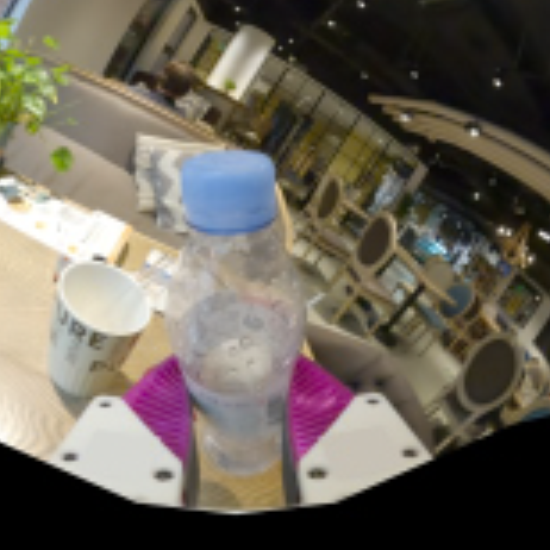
Q: What's the range from the camera to the sofa near (141,126)? Give it in cm. Answer in a sentence.
A: It's about 121 centimetres away.
Q: distance camera the spot at pixel (416,69)
Give it in cm. Tell me briefly.
A: 329 centimetres, roughly.
Q: Tell me how far into the scene the spot at pixel (276,33) sits, measured from the camera. Give it in cm. Answer in a sentence.
A: It's roughly 411 centimetres from the lens.
Q: Measure the spot at pixel (433,44) to the sofa near (141,126), straight line. Give it in cm. Tell me briefly.
A: Just about 343 centimetres.
Q: Out of the spot at pixel (119,30) and the spot at pixel (23,26), which is closer in? Answer in a sentence.
A: The spot at pixel (23,26) is the nearer one.
Q: Does the gap between the lens and the spot at pixel (476,305) exceed 580 centimetres? True or false?
A: False
Q: What is the distance between the camera and the spot at pixel (433,44)? Give it in cm. Tell me briefly.
A: Approximately 249 centimetres.
Q: How far do you reckon the spot at pixel (276,33) is from the spot at pixel (476,305)? Give it in cm. Tell me briefly.
A: Around 532 centimetres.
